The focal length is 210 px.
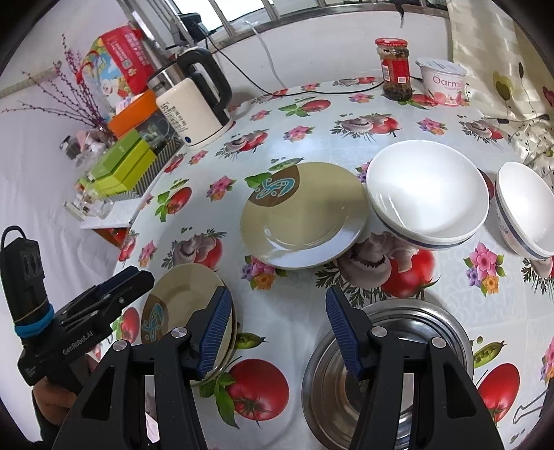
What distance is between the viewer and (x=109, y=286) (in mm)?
175

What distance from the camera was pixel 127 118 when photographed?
0.497 m

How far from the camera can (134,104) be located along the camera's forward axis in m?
0.452

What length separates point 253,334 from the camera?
199 millimetres

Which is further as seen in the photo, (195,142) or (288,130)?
(195,142)

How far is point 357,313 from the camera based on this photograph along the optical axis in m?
0.088

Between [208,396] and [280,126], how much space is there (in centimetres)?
46.2

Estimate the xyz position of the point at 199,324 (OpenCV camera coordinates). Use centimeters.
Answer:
(-3.4, 3.9, 8.3)

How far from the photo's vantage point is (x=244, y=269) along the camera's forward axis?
24.4cm

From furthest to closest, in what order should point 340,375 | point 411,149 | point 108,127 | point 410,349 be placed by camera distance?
1. point 108,127
2. point 411,149
3. point 340,375
4. point 410,349

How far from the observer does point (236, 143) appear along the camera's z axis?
419 millimetres

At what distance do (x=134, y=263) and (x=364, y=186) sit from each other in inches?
16.31

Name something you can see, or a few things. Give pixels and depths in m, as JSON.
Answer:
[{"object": "table", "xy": [311, 114], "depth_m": 0.383}, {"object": "steel bowl", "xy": [331, 389], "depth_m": 0.131}]

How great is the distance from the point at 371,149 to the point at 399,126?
0.282ft

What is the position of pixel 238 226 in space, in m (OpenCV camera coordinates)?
(-0.052, -0.011, 0.284)

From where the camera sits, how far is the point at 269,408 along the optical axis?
151mm

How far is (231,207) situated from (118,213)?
1.538 ft

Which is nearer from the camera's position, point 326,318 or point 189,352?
point 189,352
